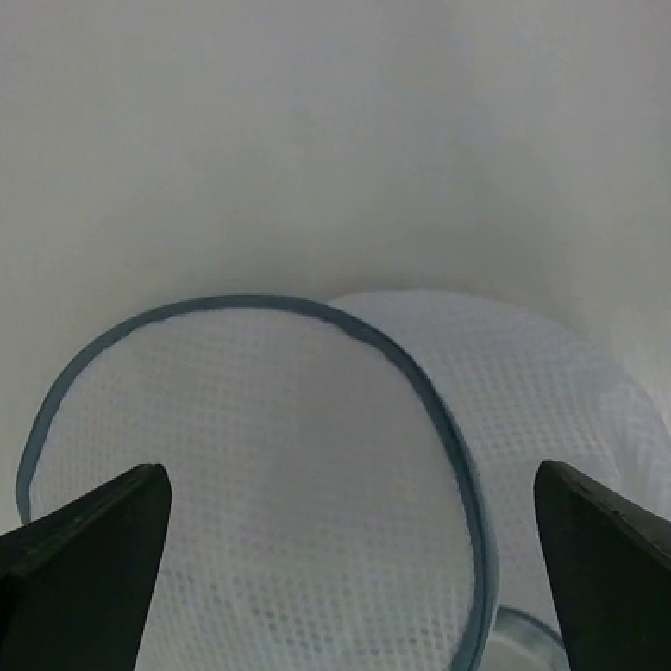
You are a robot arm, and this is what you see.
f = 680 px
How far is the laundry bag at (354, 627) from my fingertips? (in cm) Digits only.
6.2

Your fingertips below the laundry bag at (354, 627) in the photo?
no

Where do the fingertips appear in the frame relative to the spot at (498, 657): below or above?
above

